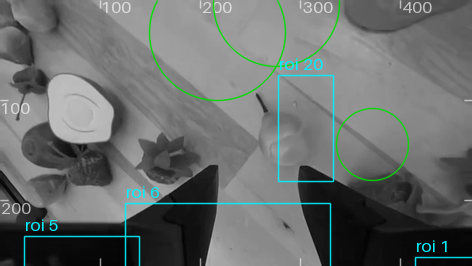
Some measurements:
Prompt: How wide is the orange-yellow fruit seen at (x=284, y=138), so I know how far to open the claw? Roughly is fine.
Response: Approximately 31 millimetres.

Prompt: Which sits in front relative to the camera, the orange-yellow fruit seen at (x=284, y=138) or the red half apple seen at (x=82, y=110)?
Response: The orange-yellow fruit is the nearer one.

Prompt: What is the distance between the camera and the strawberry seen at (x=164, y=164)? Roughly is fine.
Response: The strawberry seen at (x=164, y=164) sits about 159 millimetres away.

